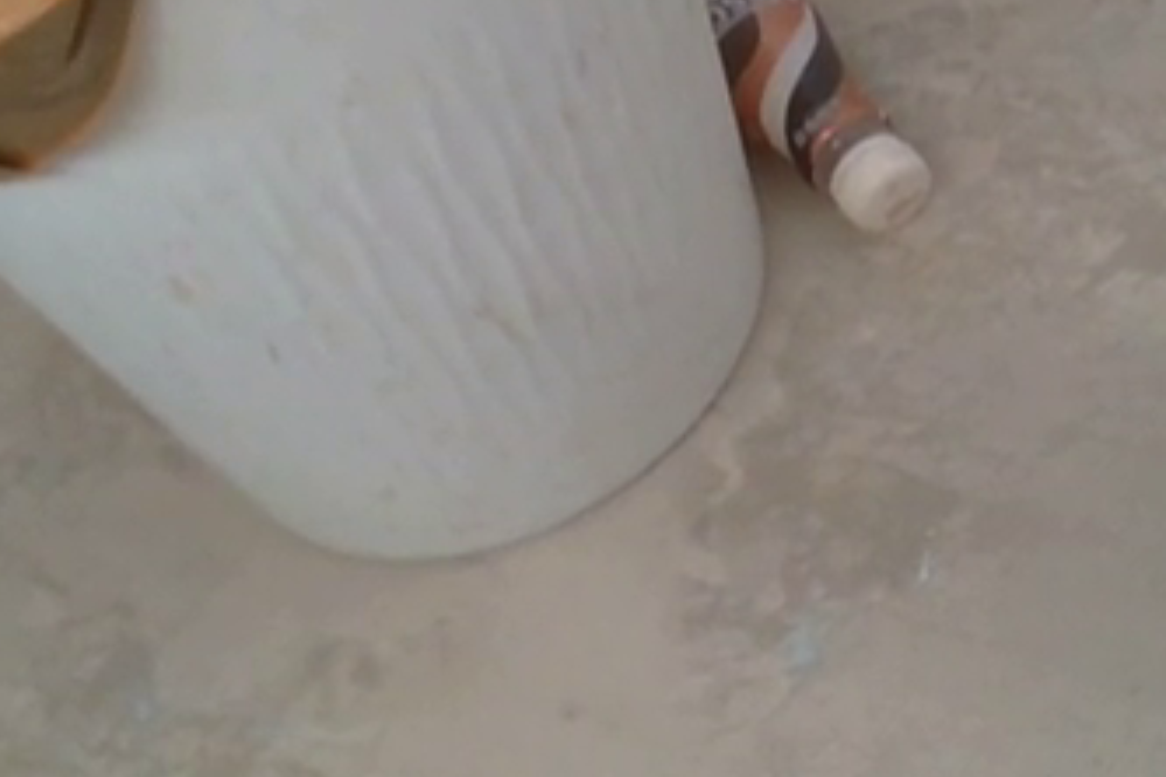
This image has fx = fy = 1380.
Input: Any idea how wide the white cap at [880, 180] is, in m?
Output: 0.031 m.
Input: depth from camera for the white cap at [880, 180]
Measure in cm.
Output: 47.3 cm.
